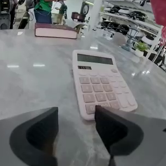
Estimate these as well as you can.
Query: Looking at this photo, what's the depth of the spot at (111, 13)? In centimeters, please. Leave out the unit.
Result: 158.4
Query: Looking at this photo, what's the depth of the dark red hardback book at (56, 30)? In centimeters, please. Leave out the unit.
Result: 31.9
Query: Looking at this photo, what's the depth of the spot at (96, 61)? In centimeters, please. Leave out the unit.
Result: 18.4
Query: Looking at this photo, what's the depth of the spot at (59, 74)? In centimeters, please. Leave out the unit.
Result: 16.9
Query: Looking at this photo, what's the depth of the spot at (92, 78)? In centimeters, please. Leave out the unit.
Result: 15.5
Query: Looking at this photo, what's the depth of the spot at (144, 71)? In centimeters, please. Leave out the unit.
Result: 33.3
